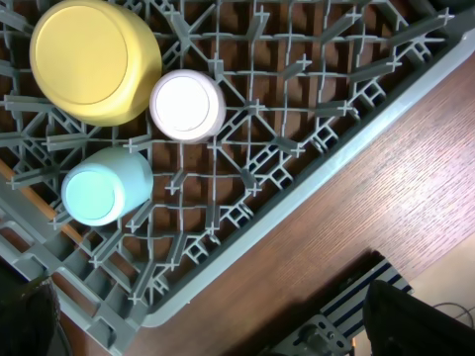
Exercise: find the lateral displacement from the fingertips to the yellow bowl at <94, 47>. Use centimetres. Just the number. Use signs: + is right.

-9.9

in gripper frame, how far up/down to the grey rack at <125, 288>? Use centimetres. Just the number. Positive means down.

21.9

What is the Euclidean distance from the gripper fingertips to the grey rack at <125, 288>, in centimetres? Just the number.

33.6

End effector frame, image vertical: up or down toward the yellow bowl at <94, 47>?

up

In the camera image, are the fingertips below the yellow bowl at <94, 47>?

yes

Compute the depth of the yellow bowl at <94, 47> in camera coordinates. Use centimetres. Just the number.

27.2

